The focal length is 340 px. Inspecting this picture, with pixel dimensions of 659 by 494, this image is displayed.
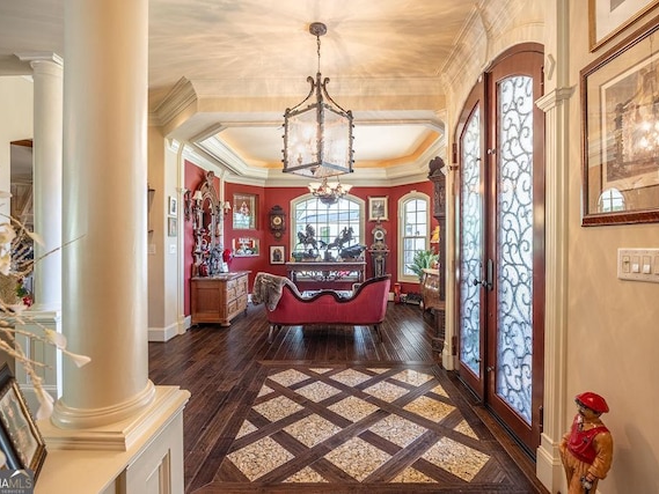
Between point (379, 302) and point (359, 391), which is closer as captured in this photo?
point (359, 391)

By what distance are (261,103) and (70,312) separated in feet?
10.3

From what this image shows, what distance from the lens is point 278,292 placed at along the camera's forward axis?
4415mm

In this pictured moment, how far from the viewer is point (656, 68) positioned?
1.25 m

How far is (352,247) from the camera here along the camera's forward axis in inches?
295

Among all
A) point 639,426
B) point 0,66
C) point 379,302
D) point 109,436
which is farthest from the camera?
point 379,302

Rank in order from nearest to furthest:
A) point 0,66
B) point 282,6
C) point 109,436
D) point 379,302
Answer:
point 109,436, point 282,6, point 0,66, point 379,302

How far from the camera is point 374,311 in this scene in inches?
177

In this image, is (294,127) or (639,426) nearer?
(639,426)

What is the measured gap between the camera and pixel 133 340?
1.15 m

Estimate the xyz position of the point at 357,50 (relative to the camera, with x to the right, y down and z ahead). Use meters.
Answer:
(0.24, -1.73, 3.00)

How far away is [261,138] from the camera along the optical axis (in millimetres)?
5752

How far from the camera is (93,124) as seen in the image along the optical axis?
109 cm

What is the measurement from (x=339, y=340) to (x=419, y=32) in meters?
3.51

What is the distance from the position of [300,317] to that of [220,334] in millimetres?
1202

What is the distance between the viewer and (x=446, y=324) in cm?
354

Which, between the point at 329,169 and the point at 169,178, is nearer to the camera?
the point at 329,169

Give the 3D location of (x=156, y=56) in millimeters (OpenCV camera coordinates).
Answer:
(-1552, -1715, 3076)

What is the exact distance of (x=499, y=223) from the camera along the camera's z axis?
255cm

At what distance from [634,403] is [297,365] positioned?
2.83 metres

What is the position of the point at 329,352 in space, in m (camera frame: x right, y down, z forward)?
(0.00, 1.25, 4.07)

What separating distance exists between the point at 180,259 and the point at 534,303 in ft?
14.7

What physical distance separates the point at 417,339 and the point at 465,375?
1429 mm
